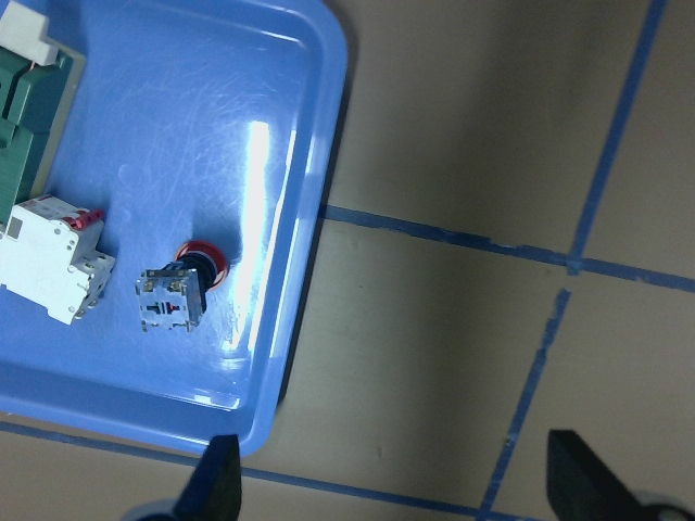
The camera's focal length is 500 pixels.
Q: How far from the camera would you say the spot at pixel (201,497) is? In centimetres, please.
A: The camera is 11.2 centimetres from the spot at pixel (201,497).
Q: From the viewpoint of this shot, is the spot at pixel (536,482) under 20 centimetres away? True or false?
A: False
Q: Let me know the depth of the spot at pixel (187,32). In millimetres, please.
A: Approximately 290 millimetres.
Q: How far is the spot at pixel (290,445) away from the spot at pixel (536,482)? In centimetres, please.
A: I get 19.9 centimetres.
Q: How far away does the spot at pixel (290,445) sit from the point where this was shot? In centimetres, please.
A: It's about 39.3 centimetres away.
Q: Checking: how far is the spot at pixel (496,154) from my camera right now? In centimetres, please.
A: 31.4 centimetres.
